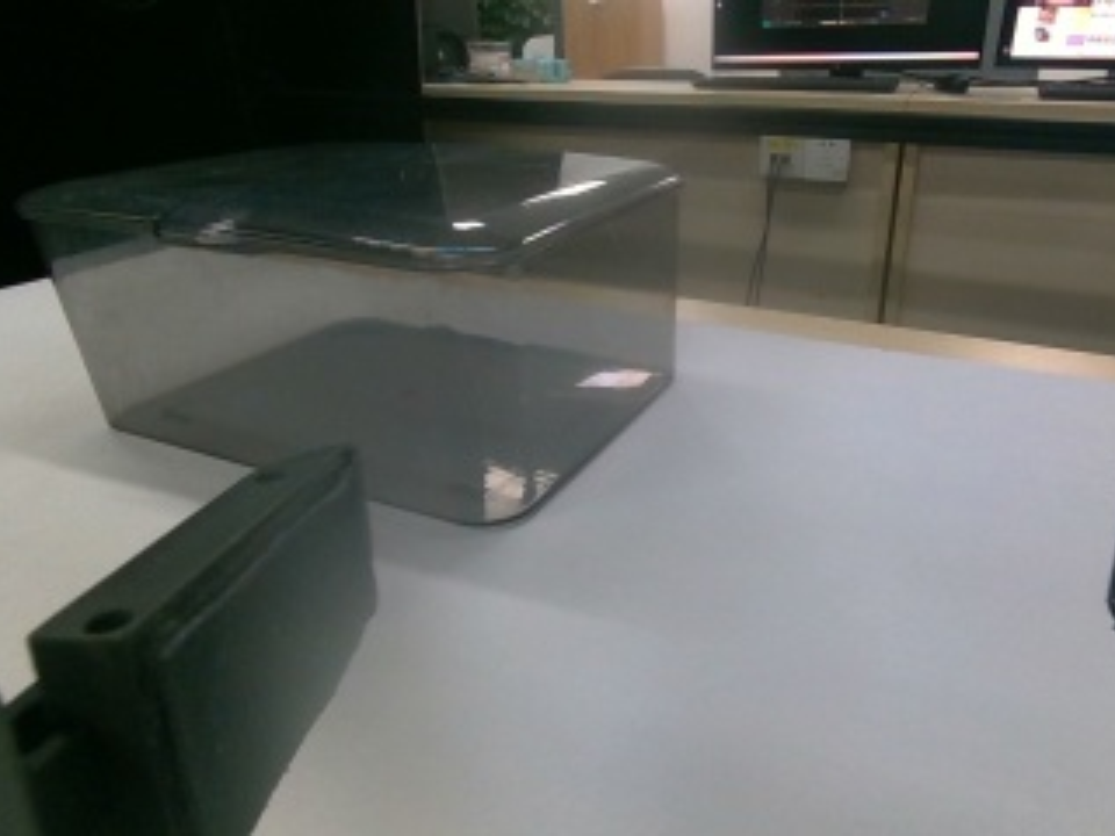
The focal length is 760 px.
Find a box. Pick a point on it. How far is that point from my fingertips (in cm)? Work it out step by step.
Where the fingertips would meet: pixel (730, 461), depth ~ 11.2 cm
Box: pixel (367, 329), depth ~ 24.7 cm
Ahead = object depth - fingertip depth = 24.7 - 11.2 = 13.5 cm
Right of the fingertips ~ -10.8 cm
Down from the fingertips ~ -3.5 cm
Straight-line distance = sqrt(ahead**2 + right**2 + down**2) = sqrt(13.5**2 + (-10.8)**2 + (-3.5)**2) = 17.6 cm
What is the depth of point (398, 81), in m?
1.32
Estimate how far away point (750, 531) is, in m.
0.27
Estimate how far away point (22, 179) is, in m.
1.17
